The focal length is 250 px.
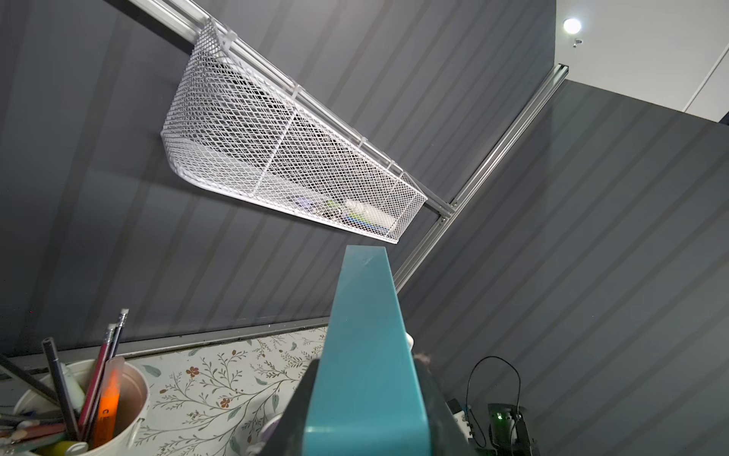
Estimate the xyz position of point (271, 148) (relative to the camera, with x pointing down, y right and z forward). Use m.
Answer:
(-0.073, -0.091, 0.251)

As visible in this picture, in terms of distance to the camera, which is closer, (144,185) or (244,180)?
(244,180)

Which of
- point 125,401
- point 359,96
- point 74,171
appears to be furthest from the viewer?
point 359,96

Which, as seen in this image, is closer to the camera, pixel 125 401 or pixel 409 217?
pixel 125 401

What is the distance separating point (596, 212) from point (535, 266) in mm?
189

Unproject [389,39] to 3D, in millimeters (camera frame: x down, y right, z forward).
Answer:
(-270, 38, 391)

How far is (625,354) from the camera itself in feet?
1.891

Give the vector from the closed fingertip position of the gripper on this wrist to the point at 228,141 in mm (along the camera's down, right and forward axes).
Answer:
(-129, -133, 154)

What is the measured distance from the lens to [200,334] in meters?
0.499

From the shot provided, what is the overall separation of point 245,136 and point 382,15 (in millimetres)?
270

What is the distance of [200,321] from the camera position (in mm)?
504

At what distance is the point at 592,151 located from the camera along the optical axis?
67.3 cm

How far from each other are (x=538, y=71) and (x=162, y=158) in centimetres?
88.2

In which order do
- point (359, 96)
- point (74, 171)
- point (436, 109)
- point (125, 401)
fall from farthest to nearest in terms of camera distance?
point (436, 109) > point (359, 96) > point (125, 401) > point (74, 171)

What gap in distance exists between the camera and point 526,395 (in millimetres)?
669

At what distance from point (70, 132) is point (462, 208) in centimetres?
85.5

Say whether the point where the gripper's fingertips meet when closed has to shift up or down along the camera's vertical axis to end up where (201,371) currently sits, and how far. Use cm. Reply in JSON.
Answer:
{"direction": "down", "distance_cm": 18.4}

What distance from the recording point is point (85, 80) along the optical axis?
24.3 cm

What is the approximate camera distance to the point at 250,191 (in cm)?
26.0

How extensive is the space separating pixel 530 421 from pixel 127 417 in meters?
0.831

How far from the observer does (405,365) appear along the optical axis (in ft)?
0.248

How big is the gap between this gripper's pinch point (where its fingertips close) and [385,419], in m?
0.037

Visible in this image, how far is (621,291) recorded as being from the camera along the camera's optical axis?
0.598 metres

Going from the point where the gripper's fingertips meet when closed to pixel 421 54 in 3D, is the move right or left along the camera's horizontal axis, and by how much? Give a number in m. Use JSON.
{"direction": "right", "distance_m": 0.099}

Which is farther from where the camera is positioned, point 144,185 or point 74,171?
point 144,185

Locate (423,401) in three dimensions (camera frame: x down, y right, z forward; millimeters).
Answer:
(47, 17, 74)

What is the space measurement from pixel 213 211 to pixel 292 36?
255 millimetres
